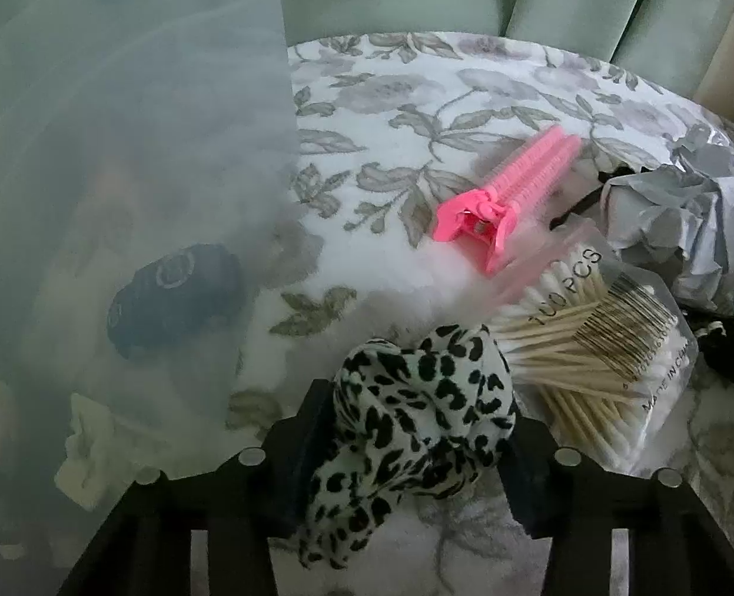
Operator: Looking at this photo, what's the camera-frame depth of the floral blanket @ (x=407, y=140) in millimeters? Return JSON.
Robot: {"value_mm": 199}
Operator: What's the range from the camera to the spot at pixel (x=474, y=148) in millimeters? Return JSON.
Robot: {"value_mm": 191}
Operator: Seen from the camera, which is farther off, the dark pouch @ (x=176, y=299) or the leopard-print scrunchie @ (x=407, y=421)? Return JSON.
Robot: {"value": "dark pouch"}
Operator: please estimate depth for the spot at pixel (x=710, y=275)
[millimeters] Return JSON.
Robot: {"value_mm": 86}
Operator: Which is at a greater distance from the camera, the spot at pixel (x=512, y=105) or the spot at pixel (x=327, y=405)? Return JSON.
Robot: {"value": "spot at pixel (x=512, y=105)"}
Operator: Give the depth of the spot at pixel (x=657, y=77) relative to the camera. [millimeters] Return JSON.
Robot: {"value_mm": 227}
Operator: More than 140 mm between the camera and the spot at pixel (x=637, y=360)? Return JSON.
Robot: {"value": false}
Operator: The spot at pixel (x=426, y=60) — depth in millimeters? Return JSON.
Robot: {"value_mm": 255}
